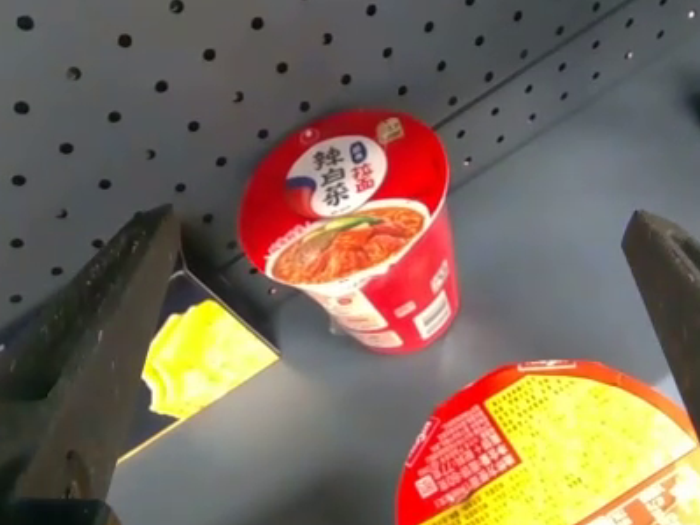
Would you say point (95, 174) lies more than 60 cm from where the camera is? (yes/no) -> No
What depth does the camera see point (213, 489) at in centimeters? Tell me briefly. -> Point (213, 489) has a depth from the camera of 32.0 cm.
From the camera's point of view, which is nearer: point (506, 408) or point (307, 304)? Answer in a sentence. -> Between point (506, 408) and point (307, 304), the one that comes first in depth is point (506, 408).
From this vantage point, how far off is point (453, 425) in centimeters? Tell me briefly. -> The photo places point (453, 425) at a depth of 18.3 cm.
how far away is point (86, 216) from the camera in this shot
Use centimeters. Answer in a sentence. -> The distance from the camera to point (86, 216) comes out to 27.8 cm.
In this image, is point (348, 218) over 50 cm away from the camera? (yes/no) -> No
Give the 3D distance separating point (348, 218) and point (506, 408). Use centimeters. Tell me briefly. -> As the crow flies, point (348, 218) to point (506, 408) is 10.7 cm.
